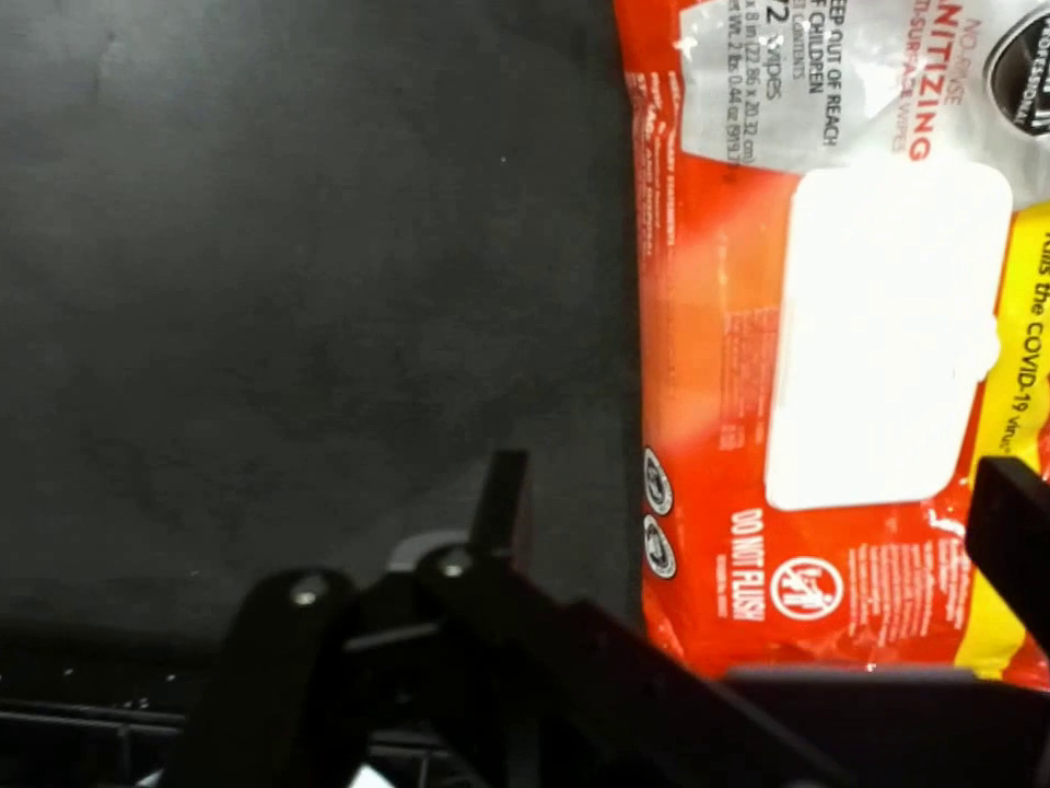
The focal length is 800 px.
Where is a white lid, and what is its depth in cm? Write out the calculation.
Position in the image: (890, 340)
Opposite edges: (778, 326), (998, 348)
Size in pixels = √((998 − 778)² + (348 − 326)²) = 221 px
Actual size ≈ 6.5 cm
Depth = focal length × actual size / size in pixels = 800 × 6.5 / 221 = 23.5 cm
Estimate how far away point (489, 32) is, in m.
0.236
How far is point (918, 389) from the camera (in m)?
0.240
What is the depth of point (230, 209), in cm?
25.4
